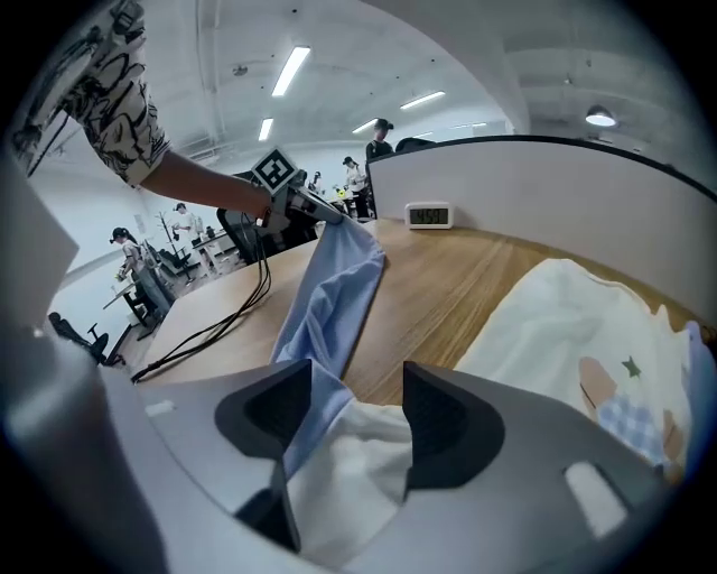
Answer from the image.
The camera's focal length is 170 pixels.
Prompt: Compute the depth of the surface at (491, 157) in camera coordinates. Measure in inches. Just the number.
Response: 11.5

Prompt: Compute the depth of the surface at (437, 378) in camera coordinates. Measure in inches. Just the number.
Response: 2.6

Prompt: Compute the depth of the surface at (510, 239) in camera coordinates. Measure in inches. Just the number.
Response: 12.9

